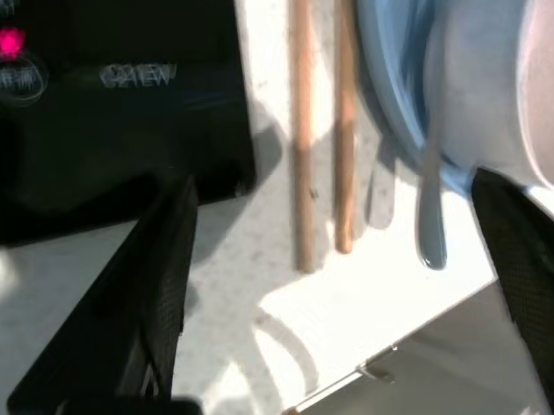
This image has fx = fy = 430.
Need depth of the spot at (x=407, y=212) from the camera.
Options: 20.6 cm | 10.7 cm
20.6 cm
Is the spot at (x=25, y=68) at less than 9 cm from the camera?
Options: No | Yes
No
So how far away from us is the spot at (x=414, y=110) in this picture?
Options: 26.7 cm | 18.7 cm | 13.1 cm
18.7 cm
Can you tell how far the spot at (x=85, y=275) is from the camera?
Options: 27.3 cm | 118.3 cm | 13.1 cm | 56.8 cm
13.1 cm
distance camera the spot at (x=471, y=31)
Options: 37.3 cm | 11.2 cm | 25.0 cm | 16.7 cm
16.7 cm
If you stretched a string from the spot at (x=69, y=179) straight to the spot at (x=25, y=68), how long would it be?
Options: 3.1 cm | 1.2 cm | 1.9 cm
3.1 cm
